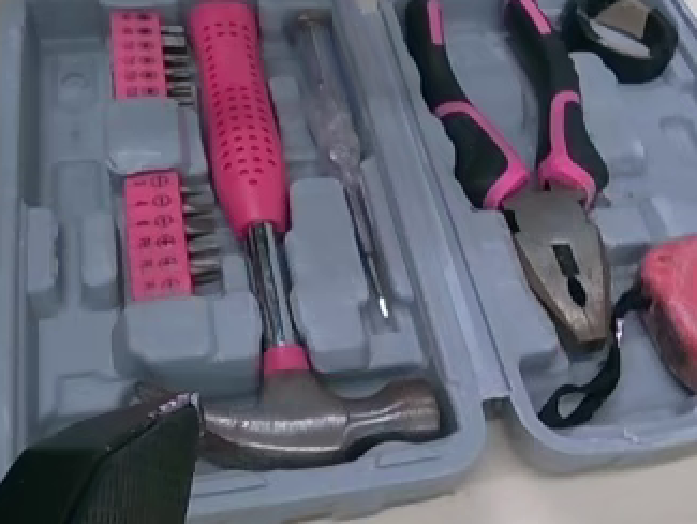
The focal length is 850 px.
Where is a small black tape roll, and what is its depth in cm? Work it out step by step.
Position in the image: (607, 7)
Endpoints: (568, 1), (668, 64)
Size in pixels = √((668 - 568)² + (64 - 1)²) = 118 px
Physical size ≈ 4.4 cm
Distance from the camera = focal length · physical size / size in pixels = 850 · 4.4 / 118 = 31.7 cm
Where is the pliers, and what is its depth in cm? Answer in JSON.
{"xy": [545, 205], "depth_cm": 26.2}
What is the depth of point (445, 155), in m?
0.271
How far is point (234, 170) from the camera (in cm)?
25.3
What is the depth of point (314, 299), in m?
0.233
